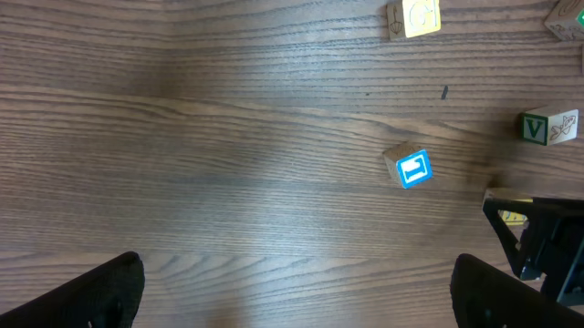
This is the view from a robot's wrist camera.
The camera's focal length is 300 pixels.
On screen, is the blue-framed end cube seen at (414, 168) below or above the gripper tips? Above.
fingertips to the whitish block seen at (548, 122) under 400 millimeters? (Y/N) Y.
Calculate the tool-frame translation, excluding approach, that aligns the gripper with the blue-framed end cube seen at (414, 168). Right: 4.5 inches; down: 2.0 inches.
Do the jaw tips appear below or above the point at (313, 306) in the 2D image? Above.
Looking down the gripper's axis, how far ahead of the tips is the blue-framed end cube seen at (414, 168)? Around 6.9 inches.
